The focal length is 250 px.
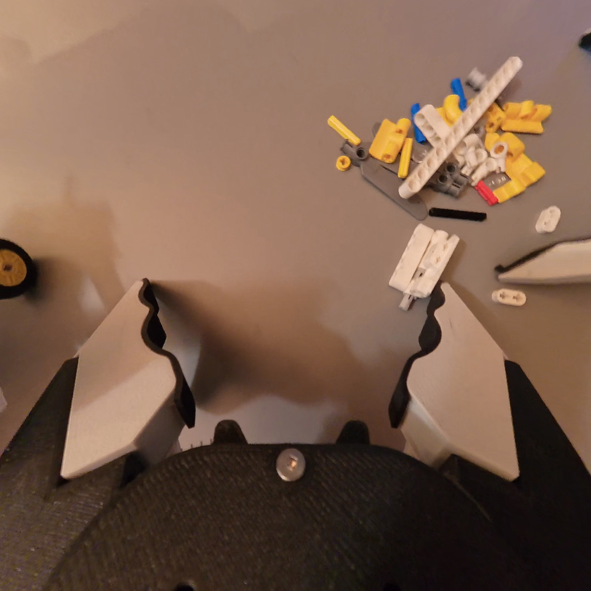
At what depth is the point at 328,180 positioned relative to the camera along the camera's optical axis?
144mm

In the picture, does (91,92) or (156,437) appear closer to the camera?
(156,437)

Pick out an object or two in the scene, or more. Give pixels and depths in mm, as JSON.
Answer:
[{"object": "yellow hub", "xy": [10, 268], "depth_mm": 122}, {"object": "long white holed beam", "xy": [460, 127], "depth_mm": 130}, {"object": "white block assembly", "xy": [422, 262], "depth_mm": 134}, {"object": "grey bench", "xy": [256, 127], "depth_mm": 148}, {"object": "black axle", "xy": [457, 214], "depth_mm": 138}]

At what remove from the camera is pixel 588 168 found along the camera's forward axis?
0.145 m

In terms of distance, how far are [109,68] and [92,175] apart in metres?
0.069

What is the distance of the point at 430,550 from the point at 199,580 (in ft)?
0.119

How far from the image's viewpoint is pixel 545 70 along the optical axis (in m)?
0.152

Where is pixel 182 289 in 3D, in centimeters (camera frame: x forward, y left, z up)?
(13.7, 6.2, 0.3)

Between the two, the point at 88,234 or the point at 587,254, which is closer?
the point at 587,254

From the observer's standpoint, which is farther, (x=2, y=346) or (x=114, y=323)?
(x=2, y=346)

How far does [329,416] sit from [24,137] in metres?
0.237

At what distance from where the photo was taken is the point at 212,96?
0.490 feet

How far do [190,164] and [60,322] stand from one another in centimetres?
11.3

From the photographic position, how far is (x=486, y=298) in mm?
137

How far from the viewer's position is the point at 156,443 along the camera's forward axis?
6.0 cm

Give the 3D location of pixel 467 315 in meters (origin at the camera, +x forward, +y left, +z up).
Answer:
(0.098, -0.068, -0.008)

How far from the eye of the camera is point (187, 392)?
7.6cm

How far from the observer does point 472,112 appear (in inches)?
5.24
